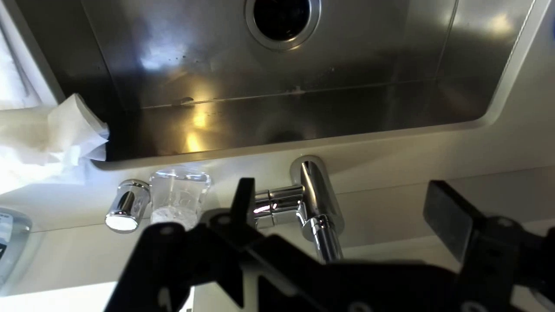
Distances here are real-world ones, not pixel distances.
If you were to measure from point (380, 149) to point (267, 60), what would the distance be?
0.237 m

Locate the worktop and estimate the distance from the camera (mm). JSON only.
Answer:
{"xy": [516, 143], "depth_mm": 495}

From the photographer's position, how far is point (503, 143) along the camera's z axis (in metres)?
0.491

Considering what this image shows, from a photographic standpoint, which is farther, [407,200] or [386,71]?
[386,71]

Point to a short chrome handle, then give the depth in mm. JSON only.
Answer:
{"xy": [284, 201], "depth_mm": 397}

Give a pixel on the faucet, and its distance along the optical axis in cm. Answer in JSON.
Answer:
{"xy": [318, 199], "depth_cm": 39.3}

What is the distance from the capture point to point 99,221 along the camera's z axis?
0.474 meters

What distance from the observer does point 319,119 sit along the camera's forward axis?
515mm

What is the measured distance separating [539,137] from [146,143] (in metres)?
0.605

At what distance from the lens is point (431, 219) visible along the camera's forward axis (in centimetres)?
15.5

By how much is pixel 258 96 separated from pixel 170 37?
0.559 ft

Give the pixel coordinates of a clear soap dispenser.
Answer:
[177, 195]

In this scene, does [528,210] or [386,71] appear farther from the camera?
[386,71]

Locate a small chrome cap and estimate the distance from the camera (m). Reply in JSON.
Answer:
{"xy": [128, 207], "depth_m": 0.408}

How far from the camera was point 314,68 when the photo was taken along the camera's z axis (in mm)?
555

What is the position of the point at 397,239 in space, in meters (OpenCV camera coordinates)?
(0.163, 0.115, 0.443)

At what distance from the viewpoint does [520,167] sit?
0.532 metres

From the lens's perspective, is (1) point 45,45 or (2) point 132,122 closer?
(1) point 45,45

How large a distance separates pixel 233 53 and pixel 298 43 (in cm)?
11.0

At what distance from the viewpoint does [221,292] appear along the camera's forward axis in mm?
414

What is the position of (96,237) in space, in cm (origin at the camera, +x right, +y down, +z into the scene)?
(-26.5, 11.7, 46.0)

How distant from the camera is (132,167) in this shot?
1.408ft
